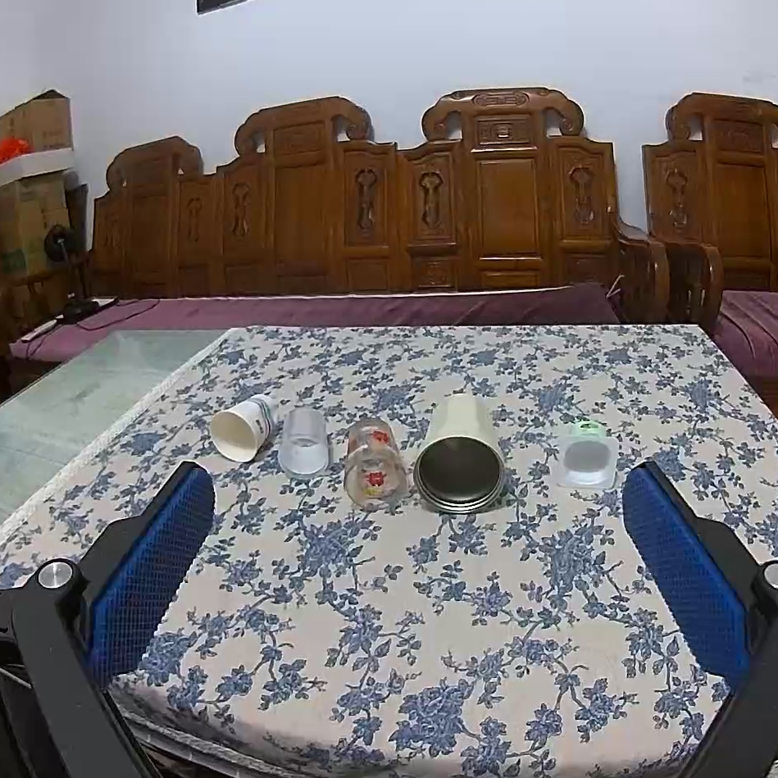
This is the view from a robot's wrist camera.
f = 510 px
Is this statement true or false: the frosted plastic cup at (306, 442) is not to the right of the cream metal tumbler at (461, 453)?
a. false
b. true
b

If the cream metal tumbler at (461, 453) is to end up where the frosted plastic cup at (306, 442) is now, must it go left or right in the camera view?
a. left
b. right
a

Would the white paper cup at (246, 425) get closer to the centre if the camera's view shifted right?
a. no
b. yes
a

